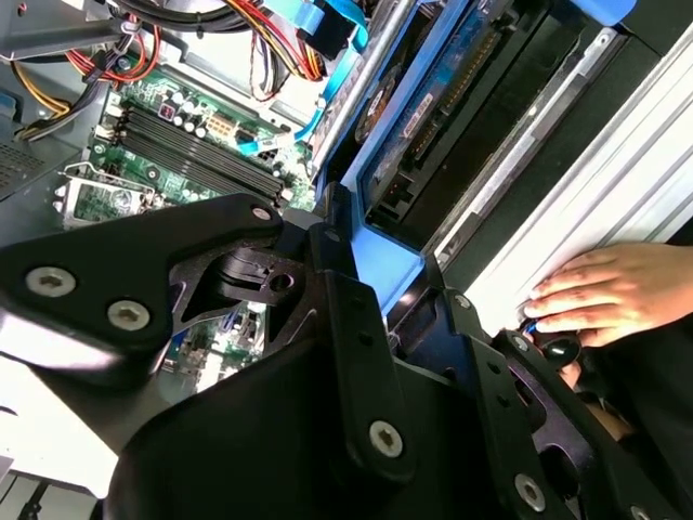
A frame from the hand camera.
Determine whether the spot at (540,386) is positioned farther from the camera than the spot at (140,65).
No
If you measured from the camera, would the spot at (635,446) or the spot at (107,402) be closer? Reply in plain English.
Pretty sure it's the spot at (107,402).
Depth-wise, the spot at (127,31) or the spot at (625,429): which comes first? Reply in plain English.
Closer: the spot at (127,31)
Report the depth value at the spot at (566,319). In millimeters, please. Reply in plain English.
Maybe 421 millimeters.
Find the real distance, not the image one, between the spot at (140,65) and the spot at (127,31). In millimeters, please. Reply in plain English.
About 27 millimeters, straight-line.
